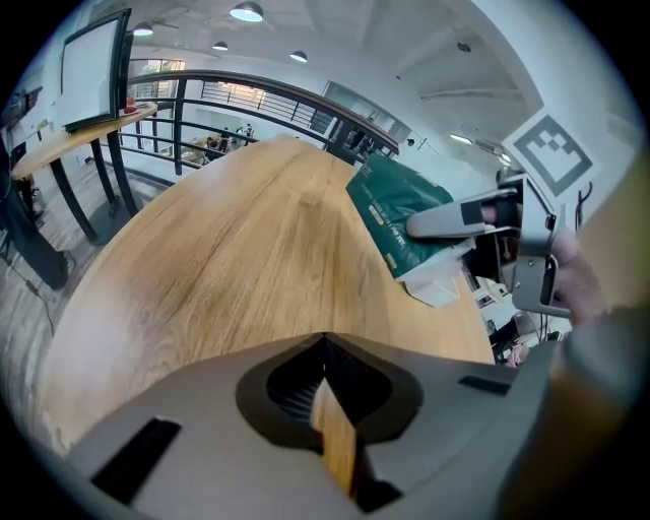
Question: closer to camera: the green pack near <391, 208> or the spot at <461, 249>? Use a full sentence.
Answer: Out of the green pack near <391, 208> and the spot at <461, 249>, closest to the camera is the spot at <461, 249>.

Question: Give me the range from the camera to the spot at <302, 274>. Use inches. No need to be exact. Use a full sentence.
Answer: The spot at <302, 274> has a depth from the camera of 8 inches.

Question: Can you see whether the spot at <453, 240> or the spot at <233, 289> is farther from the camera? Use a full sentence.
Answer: Of the two, the spot at <453, 240> and the spot at <233, 289>, the farther is the spot at <233, 289>.

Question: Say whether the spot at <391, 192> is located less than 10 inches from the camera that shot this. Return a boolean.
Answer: True

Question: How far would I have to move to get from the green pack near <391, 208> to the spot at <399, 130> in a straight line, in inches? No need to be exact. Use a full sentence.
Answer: The direct distance between the green pack near <391, 208> and the spot at <399, 130> works out to 263 inches.

